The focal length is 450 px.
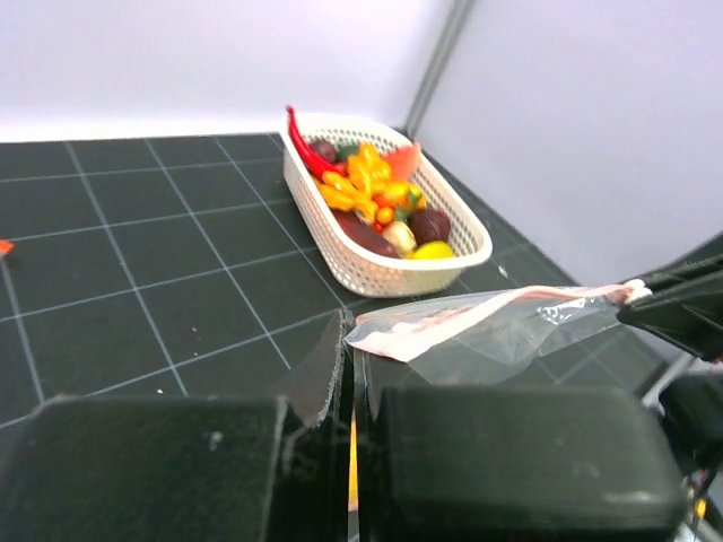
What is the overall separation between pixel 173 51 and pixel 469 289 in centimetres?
55.7

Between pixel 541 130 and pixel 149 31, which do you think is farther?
pixel 541 130

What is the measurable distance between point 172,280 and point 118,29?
1.172 ft

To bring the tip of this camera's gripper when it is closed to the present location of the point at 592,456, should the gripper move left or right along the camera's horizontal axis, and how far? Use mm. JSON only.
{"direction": "right", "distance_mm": 20}

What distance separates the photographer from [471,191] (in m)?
0.910

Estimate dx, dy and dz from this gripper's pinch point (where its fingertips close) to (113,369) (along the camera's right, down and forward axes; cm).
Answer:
(-22.4, 7.0, 25.2)

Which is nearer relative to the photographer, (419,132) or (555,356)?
(555,356)

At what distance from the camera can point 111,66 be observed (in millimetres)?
602

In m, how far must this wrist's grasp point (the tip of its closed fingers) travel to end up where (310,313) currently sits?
0.384

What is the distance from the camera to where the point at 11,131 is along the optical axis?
1.895 ft

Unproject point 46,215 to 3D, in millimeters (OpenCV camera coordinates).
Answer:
(-364, -67, 506)

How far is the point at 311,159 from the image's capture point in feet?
2.206

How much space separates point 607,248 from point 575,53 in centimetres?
34.3

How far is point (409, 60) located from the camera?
936 mm

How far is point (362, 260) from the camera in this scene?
509mm

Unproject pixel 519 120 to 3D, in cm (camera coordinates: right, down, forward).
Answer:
(30.4, -29.8, 85.7)

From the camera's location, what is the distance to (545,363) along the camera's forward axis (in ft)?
1.971

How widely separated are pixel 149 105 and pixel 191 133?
76 mm

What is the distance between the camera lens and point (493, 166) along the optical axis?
3.026ft

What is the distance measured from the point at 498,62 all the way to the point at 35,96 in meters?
0.775

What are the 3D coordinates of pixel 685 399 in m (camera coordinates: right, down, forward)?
(0.328, 0.128, 0.445)

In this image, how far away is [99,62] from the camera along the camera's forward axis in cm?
59.1

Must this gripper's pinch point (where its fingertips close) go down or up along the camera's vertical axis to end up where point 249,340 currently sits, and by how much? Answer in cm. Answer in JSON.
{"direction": "down", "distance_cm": 5.3}

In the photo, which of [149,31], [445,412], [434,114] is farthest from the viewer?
[434,114]

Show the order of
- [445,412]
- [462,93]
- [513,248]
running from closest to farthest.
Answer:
[445,412] < [513,248] < [462,93]

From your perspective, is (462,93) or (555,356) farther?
(462,93)

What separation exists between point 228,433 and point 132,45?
723mm
